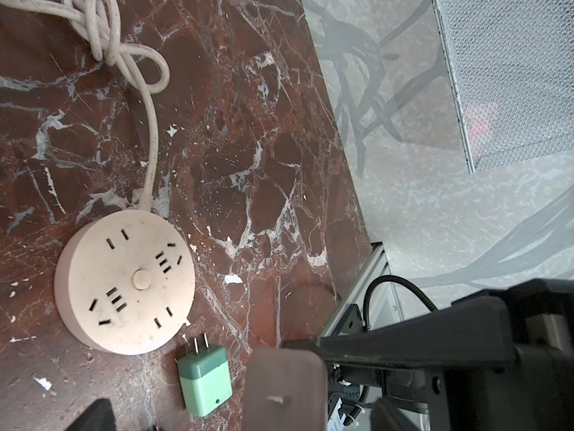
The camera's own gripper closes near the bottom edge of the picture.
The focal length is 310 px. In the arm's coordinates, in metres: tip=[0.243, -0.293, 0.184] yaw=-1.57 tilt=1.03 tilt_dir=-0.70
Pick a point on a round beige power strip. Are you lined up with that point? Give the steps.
Round beige power strip: pixel (124, 279)
Going straight down, the gripper lands at: (51, 367)
Offset right in the image: about 0.030 m
Offset up in the image: about 0.056 m
Image right, in the arm's axes = (cos(yaw), sin(yaw)) = (cos(-1.57), sin(-1.57)) = (0.001, -1.000)
Image up, in the arm's axes = (-sin(yaw), cos(yaw)) = (1.000, 0.001)
Move = offset right * image right + offset up * image up = 0.030 * (0.001, -1.000) + 0.056 * (1.000, 0.001) = (0.056, -0.030) m
New position = tip + move = (0.243, -0.293) + (0.056, -0.030) = (0.299, -0.323) m
Distance to move = sqrt(0.056^2 + (-0.030)^2) = 0.064 m
Lined up (within 0.02 m)? 0.064 >= 0.02, so no
